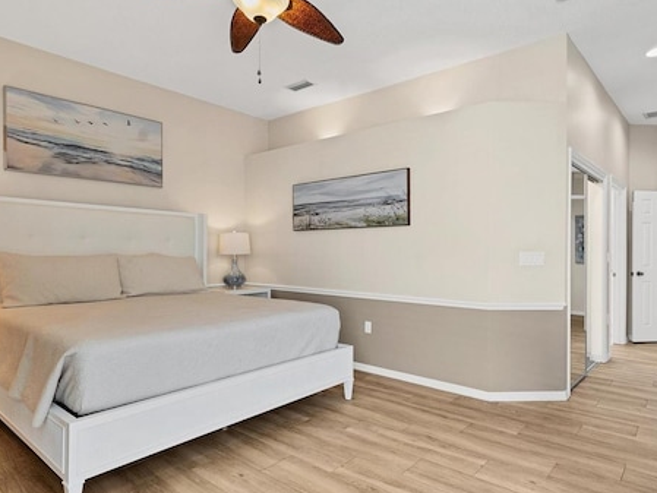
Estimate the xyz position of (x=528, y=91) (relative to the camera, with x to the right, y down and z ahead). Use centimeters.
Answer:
(160, -125, 356)

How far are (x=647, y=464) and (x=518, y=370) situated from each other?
106cm

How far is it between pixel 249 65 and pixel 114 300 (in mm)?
2349

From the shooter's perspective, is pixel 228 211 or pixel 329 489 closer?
pixel 329 489

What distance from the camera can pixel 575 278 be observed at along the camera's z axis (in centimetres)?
764

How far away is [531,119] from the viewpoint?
11.3 ft

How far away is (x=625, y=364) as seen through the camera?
459 centimetres

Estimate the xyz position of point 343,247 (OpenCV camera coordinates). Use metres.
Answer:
(0.14, 0.01, 4.47)

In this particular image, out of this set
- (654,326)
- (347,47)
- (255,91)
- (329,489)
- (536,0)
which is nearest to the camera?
(329,489)

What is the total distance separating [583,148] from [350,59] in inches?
85.1

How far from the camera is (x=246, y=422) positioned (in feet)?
10.2

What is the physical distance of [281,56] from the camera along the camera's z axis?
3.82 meters

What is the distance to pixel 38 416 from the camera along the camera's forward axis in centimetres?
206

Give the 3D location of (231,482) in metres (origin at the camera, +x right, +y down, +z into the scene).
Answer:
(-0.49, 1.19, 2.31)

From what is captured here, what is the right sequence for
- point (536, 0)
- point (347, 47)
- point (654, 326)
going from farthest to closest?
point (654, 326) > point (347, 47) > point (536, 0)

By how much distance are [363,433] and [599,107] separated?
3.79 meters

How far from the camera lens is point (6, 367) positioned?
2.54m

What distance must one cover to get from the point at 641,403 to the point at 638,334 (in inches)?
102

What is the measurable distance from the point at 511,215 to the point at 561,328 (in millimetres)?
949

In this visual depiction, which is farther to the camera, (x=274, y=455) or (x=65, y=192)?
(x=65, y=192)

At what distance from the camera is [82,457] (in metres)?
1.98

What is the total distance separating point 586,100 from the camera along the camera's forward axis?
3899mm

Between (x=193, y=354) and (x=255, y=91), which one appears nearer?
(x=193, y=354)
